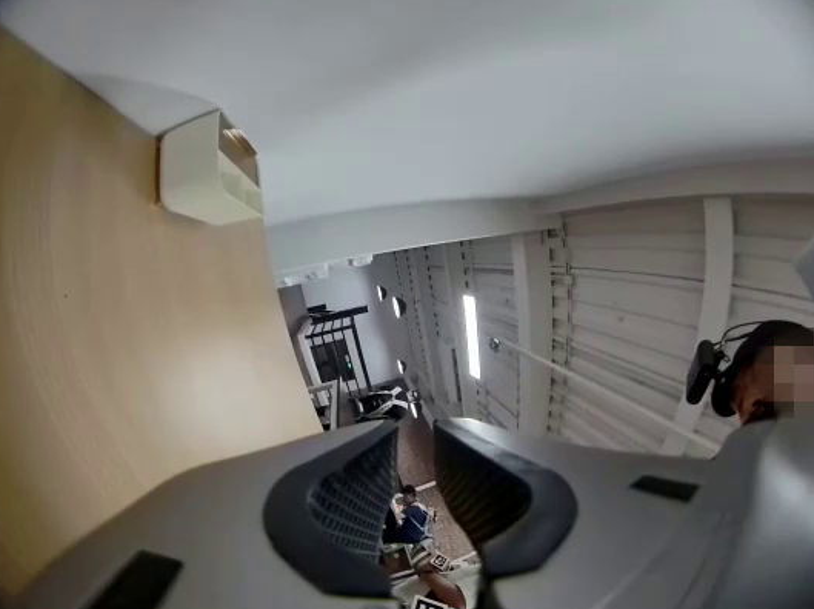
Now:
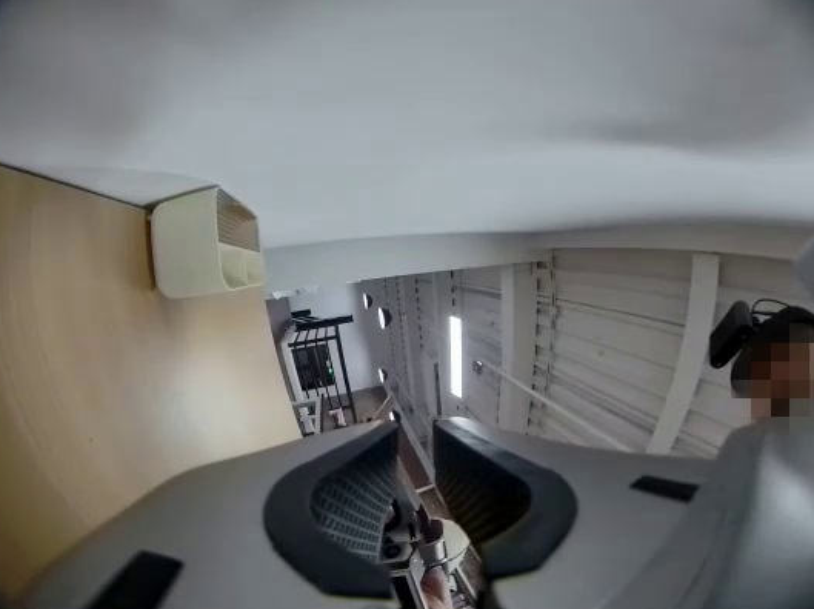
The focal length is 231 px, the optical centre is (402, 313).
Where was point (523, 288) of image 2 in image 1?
[536, 260]
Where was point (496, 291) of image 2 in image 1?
[508, 267]
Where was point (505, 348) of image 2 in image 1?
[522, 324]
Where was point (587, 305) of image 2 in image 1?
[601, 269]
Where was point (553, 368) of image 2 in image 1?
[572, 340]
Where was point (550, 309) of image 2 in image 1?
[564, 279]
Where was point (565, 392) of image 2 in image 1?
[587, 365]
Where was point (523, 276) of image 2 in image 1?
[535, 246]
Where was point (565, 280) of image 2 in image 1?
[578, 246]
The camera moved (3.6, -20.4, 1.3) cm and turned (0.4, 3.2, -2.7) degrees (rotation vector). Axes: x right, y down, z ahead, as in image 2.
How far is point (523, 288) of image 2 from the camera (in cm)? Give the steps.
Same point in image 1: (536, 260)
Lens distortion: too large to triangulate
Depth ≈ 204.6 cm
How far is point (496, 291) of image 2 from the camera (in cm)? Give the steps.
Same point in image 1: (508, 267)
Lens distortion: small
With the camera's turn undone = (508, 267) rotated by (-0.4, -3.2, 2.7) degrees = (495, 274)
Parallax in y = 274 - 291 = -17 px
Pixels from centre = 274 - 313 = -39 px
Depth = (focal length × move down - pixels from centre × move ahead) / parallax = (231 × (-20.4) - (-39) × 1.3) / (-17) = (-4712.4 - (-50.7)) / (-17) = -4661.7 / (-17) = 274.2 cm
